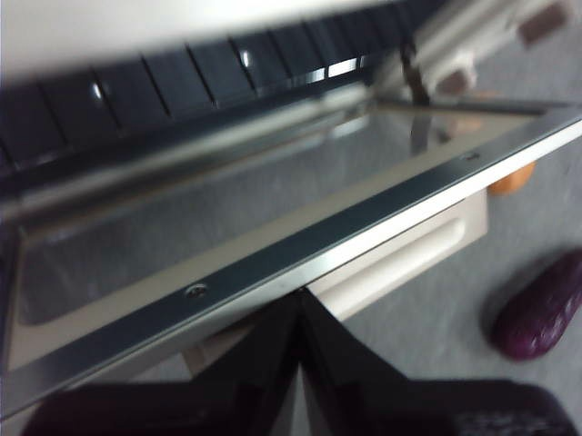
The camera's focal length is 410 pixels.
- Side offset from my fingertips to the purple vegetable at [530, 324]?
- 18.9 cm right to line up with the purple vegetable at [530, 324].
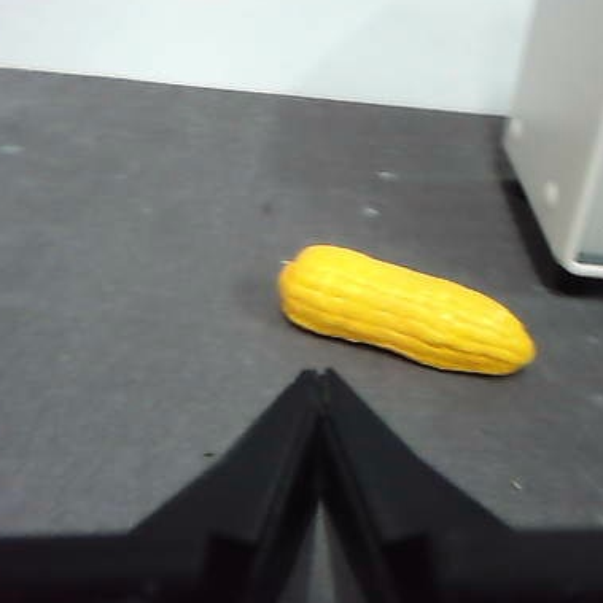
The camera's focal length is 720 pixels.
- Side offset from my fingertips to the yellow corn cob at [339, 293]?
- 1.0 cm right to line up with the yellow corn cob at [339, 293].
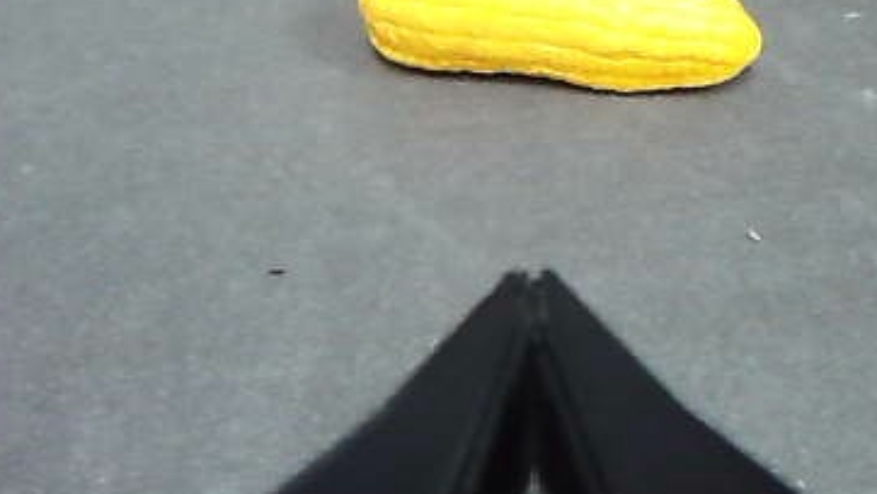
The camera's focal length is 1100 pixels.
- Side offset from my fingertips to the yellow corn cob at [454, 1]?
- 2.6 cm left to line up with the yellow corn cob at [454, 1].
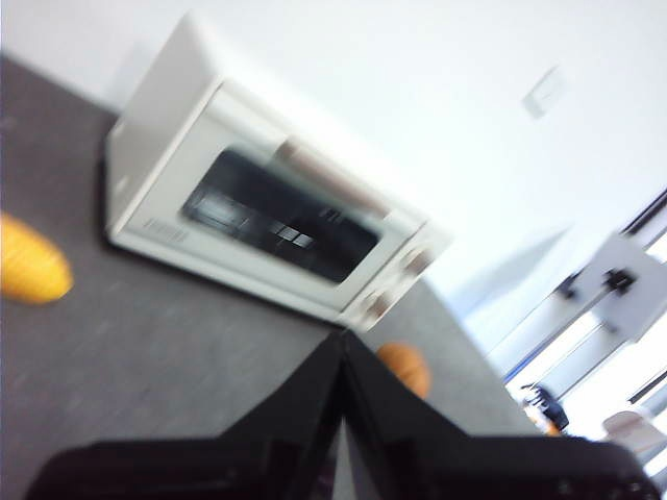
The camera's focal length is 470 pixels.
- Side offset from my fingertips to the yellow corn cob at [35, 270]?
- 21.7 cm left to line up with the yellow corn cob at [35, 270].
